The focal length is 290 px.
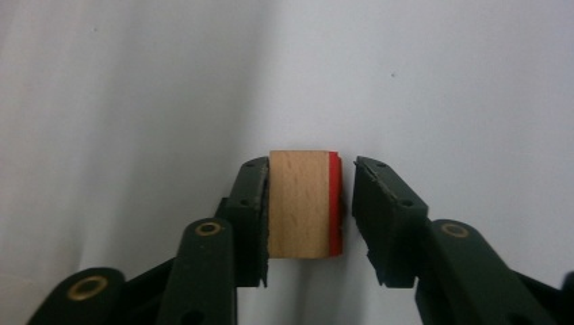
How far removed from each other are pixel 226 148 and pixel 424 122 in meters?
0.080

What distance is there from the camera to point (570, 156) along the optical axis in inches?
4.54

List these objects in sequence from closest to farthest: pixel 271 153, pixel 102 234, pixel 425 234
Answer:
pixel 425 234 → pixel 271 153 → pixel 102 234

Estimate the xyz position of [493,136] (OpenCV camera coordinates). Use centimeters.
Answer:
(8.3, -1.1, 11.7)

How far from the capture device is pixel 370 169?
0.087m

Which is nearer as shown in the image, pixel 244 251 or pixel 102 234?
pixel 244 251

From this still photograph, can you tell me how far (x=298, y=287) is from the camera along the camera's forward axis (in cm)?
11.0

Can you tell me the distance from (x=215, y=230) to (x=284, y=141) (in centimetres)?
6.0

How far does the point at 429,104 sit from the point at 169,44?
11.2 cm

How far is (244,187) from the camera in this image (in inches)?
2.98

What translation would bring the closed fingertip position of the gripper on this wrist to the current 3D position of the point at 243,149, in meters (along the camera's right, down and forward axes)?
(-0.027, -0.013, 0.004)

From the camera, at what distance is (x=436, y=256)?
0.062m

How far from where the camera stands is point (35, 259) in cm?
11.3

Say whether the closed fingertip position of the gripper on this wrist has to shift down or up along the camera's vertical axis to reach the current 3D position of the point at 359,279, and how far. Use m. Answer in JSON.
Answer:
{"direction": "down", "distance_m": 0.036}

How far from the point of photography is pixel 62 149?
0.391 ft

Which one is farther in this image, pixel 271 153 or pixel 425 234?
pixel 271 153

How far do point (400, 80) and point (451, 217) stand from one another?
5.8 centimetres

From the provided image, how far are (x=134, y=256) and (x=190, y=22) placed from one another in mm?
99

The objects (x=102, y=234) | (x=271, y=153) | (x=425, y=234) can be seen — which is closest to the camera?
(x=425, y=234)

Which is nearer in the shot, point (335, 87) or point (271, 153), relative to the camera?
point (271, 153)

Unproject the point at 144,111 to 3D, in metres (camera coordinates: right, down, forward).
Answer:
(-0.059, -0.021, 0.121)

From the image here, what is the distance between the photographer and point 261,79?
12.2 cm

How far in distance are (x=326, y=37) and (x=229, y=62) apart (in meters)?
0.043

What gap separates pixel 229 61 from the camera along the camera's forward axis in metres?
0.123

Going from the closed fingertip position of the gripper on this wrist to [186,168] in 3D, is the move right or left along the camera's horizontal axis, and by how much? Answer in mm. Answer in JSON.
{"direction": "left", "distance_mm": 50}

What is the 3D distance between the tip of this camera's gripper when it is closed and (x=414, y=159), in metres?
0.042

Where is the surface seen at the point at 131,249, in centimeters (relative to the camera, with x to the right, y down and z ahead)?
(-6.0, 3.4, 11.3)
